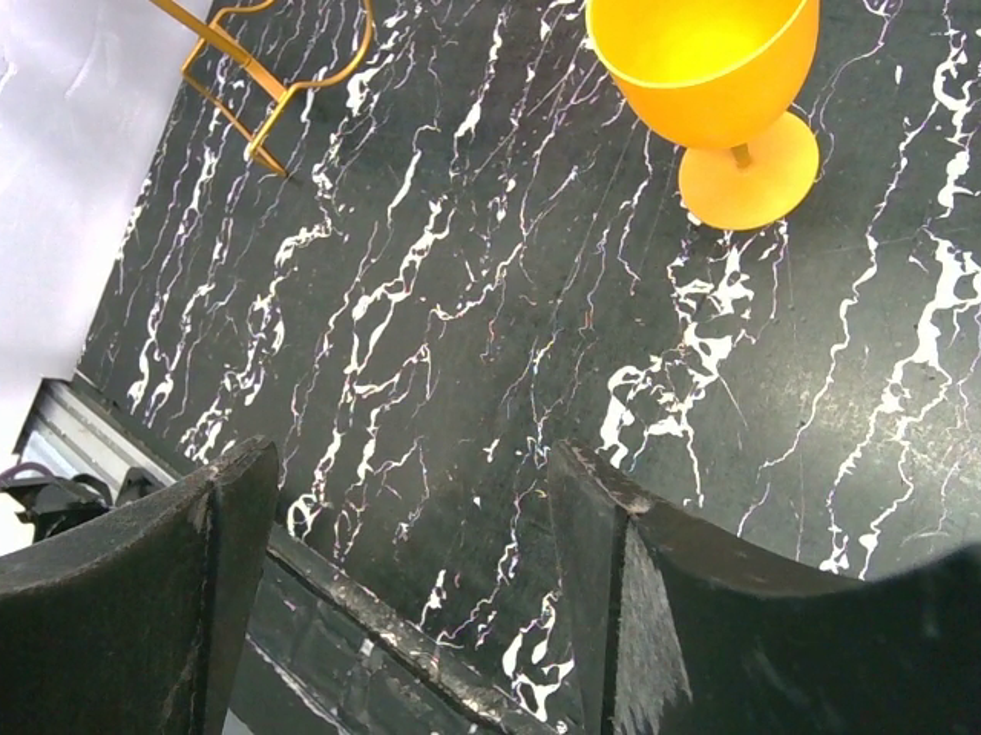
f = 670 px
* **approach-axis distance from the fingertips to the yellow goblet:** 0.232m.
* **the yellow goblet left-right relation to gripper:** Right.
